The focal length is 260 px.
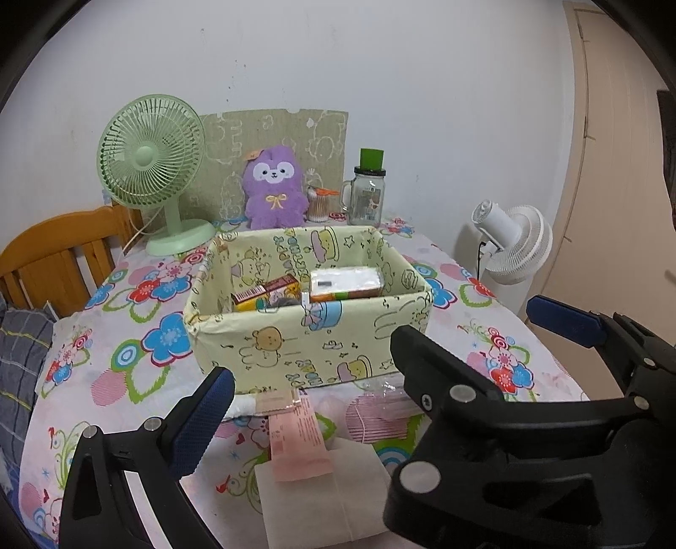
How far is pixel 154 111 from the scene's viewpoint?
263 millimetres

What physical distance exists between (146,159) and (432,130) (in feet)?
2.345

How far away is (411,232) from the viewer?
1.963ft

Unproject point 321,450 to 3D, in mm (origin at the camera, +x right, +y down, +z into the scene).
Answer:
(-13, 107, 157)

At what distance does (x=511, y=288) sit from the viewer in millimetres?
1100

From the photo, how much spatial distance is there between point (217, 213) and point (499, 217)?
2.596 ft

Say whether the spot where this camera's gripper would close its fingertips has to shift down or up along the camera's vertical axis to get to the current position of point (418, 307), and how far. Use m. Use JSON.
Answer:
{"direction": "up", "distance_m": 0.025}

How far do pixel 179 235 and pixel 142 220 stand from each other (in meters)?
0.215

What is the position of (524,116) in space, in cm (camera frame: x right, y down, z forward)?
(69.8, -67.7, 61.7)

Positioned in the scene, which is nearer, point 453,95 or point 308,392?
point 308,392

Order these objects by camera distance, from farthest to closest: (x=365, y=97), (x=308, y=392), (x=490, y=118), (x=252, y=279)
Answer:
(x=490, y=118), (x=365, y=97), (x=252, y=279), (x=308, y=392)

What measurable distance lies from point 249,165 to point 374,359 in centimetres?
51.2

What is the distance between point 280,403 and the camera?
0.191m

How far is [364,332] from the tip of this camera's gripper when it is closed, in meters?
0.071

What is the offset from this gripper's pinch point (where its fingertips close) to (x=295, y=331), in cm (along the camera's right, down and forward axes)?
(-3.1, -1.0, 4.6)

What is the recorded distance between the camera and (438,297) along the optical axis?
37.2 cm

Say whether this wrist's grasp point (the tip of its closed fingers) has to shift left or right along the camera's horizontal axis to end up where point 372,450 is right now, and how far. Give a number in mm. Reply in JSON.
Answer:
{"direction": "right", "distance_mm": 24}

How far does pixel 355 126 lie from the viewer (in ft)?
1.866

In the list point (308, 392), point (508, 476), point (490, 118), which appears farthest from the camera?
point (490, 118)

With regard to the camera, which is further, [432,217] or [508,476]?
[432,217]

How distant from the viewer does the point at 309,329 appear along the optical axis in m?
0.182

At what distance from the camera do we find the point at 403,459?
17.7 cm

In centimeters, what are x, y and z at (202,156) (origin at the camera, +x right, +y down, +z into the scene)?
(-25.0, -25.0, 37.2)

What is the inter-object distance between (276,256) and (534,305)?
26.6 centimetres

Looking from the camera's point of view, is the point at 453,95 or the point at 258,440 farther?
the point at 453,95

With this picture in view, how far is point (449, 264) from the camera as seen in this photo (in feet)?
1.544

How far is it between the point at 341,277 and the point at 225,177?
0.543 m
